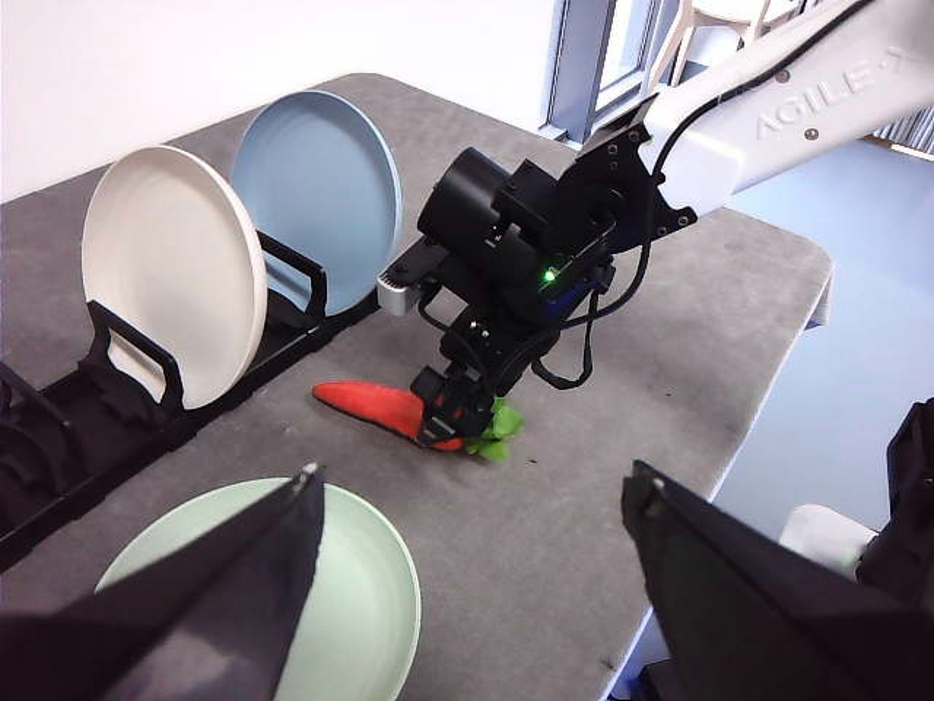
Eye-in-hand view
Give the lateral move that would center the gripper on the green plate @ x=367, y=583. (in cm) left: 7.3
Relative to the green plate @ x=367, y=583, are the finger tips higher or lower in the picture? higher
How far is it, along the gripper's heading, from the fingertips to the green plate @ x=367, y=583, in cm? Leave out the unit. 24.2
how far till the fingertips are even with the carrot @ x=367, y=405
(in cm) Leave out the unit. 37.7
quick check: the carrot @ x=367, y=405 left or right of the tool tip left
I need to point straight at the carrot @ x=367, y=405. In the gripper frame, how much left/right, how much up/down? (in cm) left: 9.1, down: 15.9
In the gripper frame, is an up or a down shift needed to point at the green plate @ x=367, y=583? down
